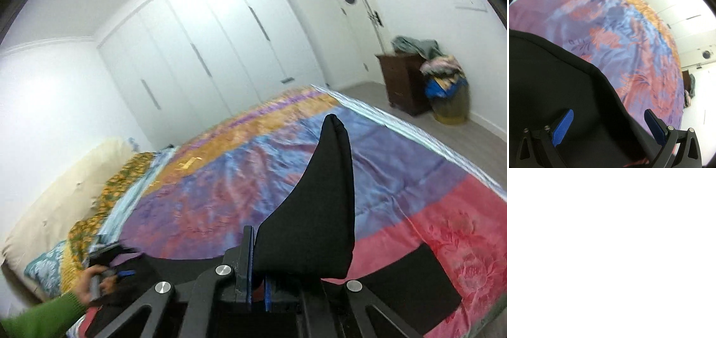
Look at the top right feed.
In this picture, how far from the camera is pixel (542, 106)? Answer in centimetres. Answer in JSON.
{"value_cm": 8.6}
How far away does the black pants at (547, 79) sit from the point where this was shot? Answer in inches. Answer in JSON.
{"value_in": 3.7}
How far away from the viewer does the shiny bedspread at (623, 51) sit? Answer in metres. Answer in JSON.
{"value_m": 0.195}
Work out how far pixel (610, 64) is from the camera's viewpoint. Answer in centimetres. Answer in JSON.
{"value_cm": 16.8}
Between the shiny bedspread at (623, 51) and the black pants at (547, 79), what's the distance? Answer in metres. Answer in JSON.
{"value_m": 0.171}
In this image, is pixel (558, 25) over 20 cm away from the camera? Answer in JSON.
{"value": false}
